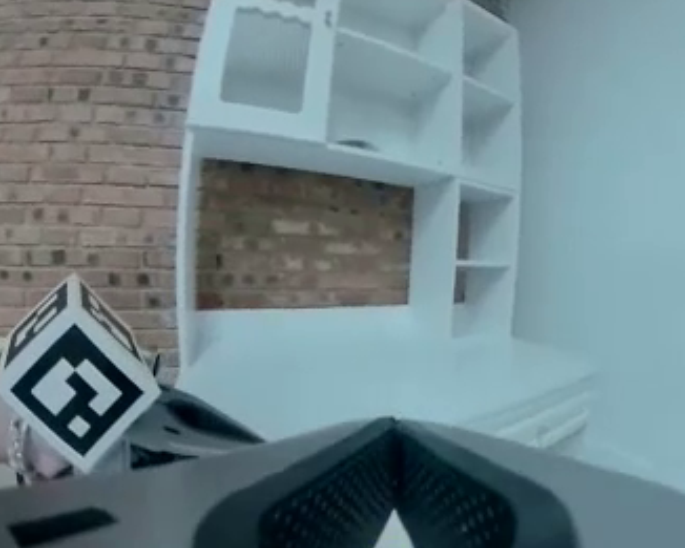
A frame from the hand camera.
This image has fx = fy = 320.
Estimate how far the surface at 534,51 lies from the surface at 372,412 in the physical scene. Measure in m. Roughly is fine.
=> 1.59 m.
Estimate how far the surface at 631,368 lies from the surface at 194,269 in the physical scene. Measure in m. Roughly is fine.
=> 1.41 m.
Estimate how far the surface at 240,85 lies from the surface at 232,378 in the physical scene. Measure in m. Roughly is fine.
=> 0.66 m.
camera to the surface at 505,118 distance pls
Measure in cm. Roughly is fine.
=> 95 cm.
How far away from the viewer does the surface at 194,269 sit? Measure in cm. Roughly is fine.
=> 89 cm.
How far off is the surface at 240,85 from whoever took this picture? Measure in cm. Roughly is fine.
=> 69 cm.
